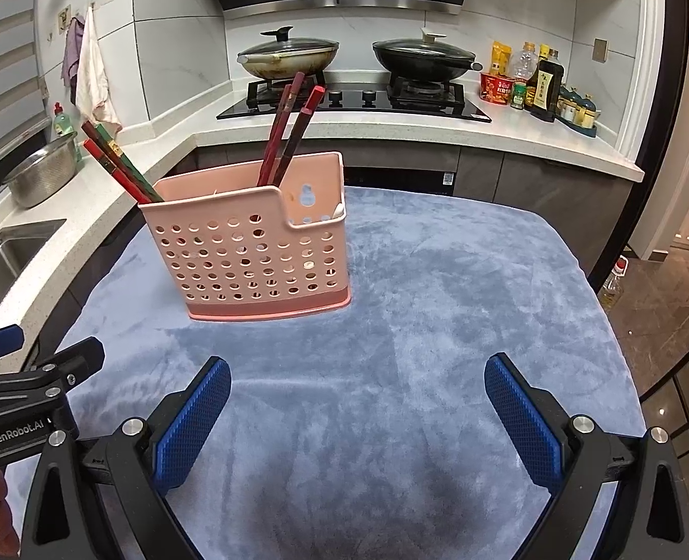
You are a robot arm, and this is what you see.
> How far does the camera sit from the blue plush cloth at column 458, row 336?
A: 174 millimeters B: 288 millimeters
B
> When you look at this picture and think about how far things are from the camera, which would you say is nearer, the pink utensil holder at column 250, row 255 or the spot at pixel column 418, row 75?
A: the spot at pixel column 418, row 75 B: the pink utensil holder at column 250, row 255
B
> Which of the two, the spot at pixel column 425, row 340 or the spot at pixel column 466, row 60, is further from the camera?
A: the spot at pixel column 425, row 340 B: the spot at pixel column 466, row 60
B
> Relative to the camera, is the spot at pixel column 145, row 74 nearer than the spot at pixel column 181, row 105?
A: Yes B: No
A
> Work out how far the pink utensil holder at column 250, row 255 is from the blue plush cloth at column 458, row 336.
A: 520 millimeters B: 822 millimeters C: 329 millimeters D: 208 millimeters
D
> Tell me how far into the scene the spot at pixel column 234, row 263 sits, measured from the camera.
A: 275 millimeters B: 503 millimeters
A
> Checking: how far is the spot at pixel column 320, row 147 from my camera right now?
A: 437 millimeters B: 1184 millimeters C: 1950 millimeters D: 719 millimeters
D
